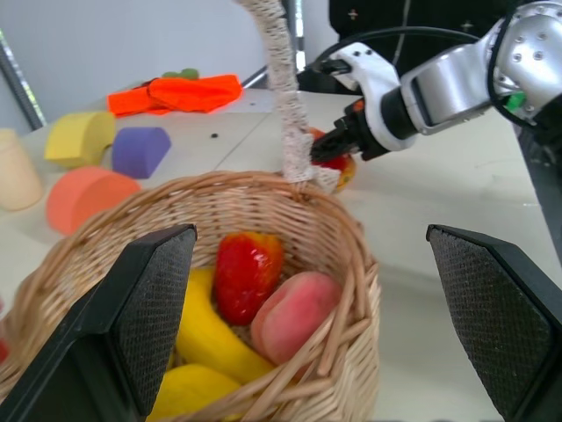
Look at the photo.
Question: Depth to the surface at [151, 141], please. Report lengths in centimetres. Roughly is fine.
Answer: Somewhere near 49 centimetres.

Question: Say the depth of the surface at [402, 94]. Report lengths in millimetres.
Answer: Approximately 291 millimetres.

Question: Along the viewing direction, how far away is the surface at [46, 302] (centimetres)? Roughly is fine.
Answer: Close to 20 centimetres.

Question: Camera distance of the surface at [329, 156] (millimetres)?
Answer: Close to 362 millimetres.

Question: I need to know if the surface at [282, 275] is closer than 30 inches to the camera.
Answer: yes

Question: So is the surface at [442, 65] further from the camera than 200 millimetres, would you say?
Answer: yes

